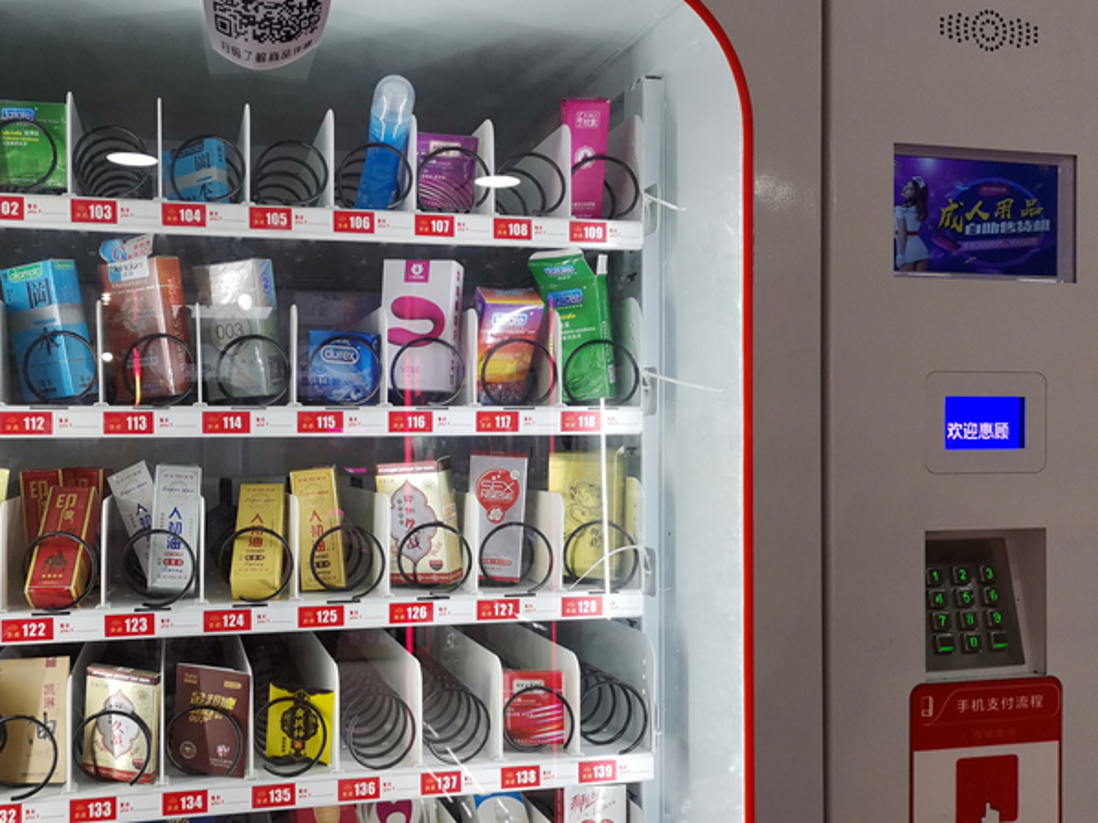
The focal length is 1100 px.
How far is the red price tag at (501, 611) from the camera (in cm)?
97.7
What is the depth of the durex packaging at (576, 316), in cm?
104.8
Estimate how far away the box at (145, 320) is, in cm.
100.6
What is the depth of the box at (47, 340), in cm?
98.5
